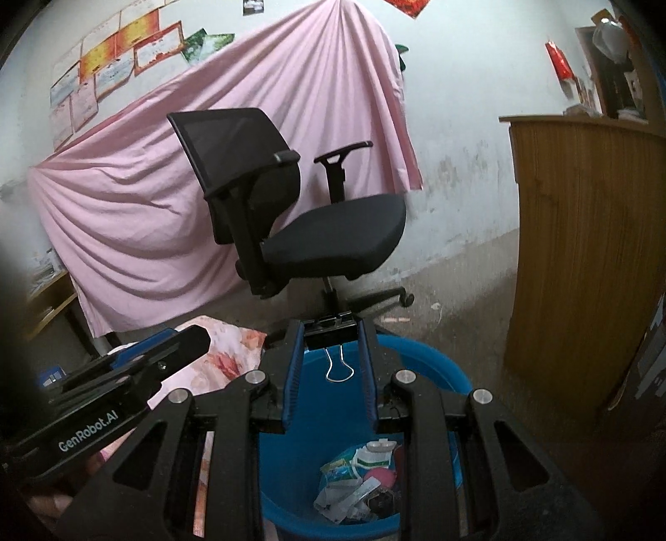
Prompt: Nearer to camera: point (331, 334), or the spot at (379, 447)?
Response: Point (331, 334) is the nearer one.

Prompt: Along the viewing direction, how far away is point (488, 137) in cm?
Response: It's 111cm away.

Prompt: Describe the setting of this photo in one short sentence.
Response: It is an indoor room with worn, pale walls and a bare grey floor.

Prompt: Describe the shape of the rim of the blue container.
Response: Round

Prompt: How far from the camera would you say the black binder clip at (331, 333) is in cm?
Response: Maybe 12cm.

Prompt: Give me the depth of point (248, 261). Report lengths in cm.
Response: Looks like 54cm.

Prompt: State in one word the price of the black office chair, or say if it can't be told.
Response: Unknown

